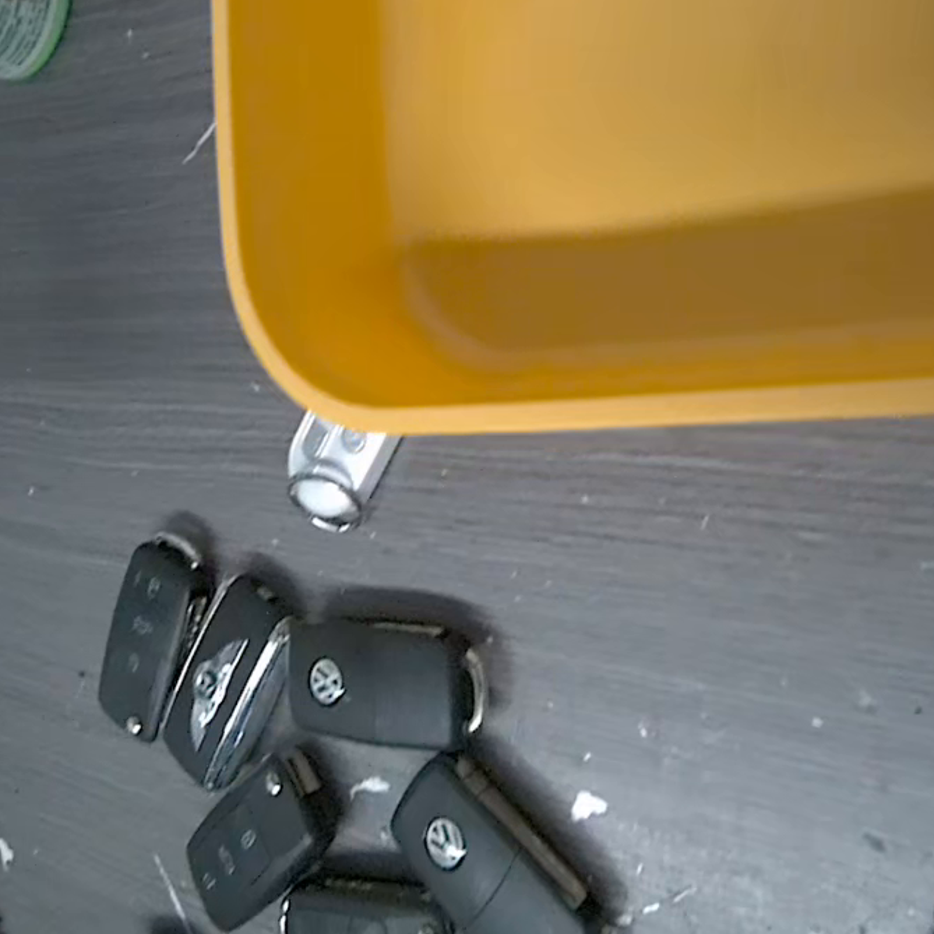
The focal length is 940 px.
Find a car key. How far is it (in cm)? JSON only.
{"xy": [489, 864], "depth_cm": 26.0}
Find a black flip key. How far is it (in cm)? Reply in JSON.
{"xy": [386, 684], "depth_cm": 28.1}
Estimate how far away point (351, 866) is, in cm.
30.6
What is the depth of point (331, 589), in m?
0.315
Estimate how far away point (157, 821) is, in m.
0.361
